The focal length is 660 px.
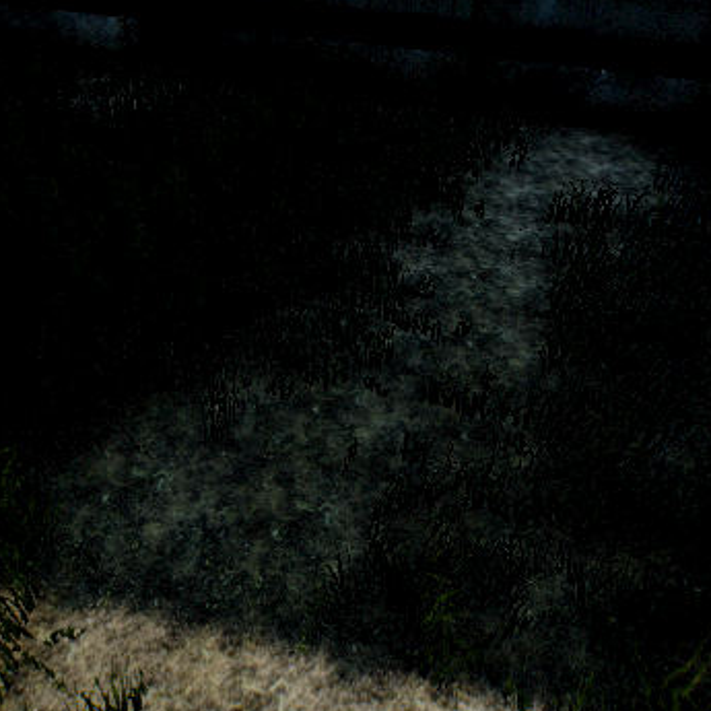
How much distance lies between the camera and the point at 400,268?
592 cm

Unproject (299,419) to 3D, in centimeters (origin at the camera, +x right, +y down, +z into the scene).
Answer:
(-38, 40, 438)

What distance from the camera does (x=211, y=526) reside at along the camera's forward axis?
3.70 m

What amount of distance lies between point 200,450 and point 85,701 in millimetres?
1487

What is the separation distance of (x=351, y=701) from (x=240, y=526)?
1079mm

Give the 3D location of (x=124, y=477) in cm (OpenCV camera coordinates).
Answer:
(-137, 70, 391)

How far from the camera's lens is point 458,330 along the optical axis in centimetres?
512

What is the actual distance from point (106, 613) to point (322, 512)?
1221mm

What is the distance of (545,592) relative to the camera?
356 centimetres

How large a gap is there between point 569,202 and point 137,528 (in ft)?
18.7

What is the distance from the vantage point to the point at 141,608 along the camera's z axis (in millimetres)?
3310

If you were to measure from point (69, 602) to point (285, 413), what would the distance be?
168cm

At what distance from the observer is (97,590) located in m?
3.36

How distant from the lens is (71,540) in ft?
11.7

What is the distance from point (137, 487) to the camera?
12.7 ft

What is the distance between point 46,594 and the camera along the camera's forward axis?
332 cm

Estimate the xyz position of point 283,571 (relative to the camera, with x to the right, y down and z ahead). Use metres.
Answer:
(-0.38, 1.11, 3.53)
